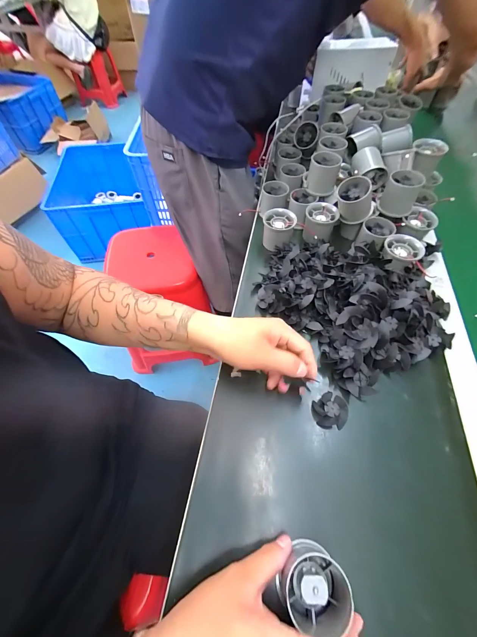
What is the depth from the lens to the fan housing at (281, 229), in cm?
47.5
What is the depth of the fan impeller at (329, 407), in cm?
32.3
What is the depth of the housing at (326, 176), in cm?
48.7
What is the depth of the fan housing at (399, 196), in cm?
44.2
